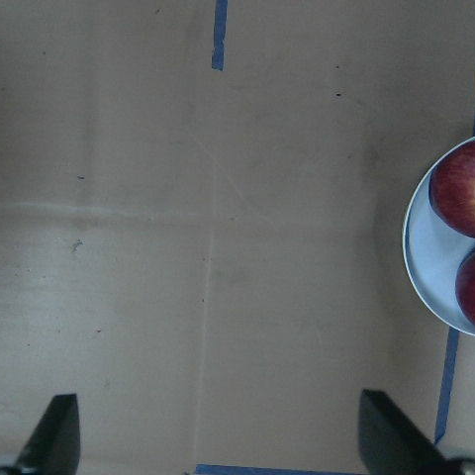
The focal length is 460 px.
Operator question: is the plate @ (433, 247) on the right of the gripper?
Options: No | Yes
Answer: Yes
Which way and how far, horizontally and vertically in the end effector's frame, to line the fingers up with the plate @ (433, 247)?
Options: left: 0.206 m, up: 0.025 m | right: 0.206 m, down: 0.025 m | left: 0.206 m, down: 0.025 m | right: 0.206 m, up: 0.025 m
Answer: right: 0.206 m, up: 0.025 m
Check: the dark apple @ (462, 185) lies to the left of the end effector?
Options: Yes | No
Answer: No
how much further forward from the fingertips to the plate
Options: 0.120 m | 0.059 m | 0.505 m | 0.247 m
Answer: 0.247 m
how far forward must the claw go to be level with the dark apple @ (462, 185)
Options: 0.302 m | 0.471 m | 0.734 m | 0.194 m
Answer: 0.194 m
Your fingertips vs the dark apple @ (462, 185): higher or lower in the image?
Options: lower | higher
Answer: lower
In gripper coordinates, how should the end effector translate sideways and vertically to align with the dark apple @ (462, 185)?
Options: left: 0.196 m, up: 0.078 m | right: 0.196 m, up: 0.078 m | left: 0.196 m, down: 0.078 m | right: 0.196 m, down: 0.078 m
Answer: right: 0.196 m, up: 0.078 m
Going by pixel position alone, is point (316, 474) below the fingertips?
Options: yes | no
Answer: yes
